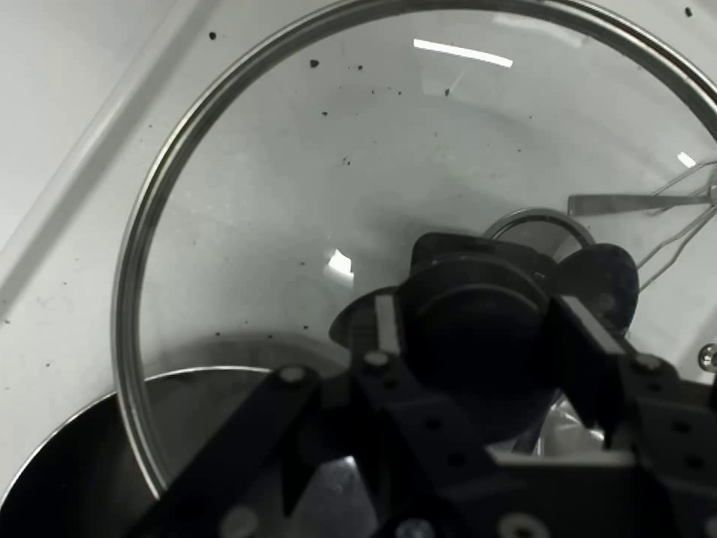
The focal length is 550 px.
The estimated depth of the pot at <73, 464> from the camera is 0.309 m.
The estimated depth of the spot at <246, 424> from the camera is 0.103 m.
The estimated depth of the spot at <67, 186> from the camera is 0.353 m.
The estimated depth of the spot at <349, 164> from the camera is 0.375 m.
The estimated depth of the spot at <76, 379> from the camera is 0.376 m.
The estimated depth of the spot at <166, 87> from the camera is 0.364 m.
